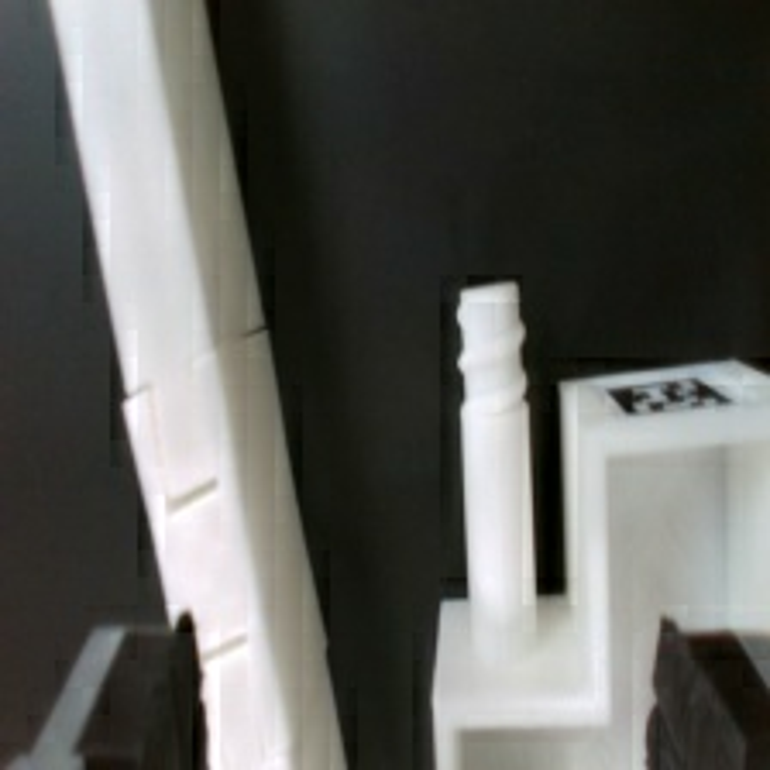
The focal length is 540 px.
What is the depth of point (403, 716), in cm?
14.6
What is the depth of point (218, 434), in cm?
11.6
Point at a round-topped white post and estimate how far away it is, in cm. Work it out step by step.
Location: (496, 414)
Edges: (466, 472), (528, 469)
Size in pixels = √((528 - 466)² + (472 - 469)²) = 62 px
Real size ≈ 1.3 cm
Depth = focal length × real size / size in pixels = 540 × 1.3 / 62 = 11.3 cm
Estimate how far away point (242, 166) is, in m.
0.142
